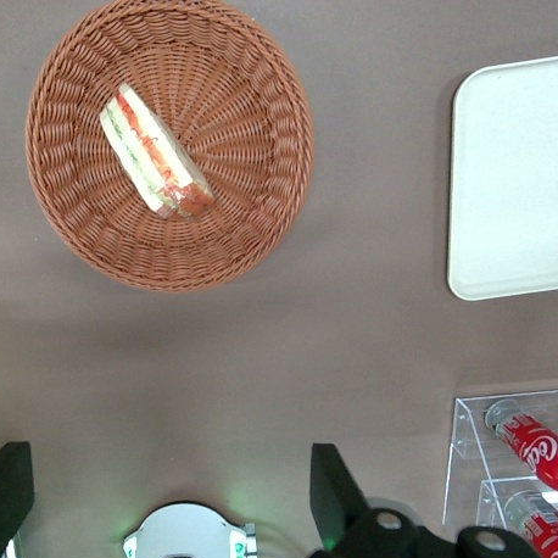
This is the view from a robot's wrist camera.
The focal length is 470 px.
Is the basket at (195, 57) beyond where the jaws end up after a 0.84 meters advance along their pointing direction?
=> No.
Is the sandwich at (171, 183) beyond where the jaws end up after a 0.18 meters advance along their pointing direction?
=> Yes.
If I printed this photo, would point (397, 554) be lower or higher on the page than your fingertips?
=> Lower.
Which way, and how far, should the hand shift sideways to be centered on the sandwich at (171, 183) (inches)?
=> 0.8 left
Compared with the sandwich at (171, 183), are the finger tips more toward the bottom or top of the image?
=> Bottom.
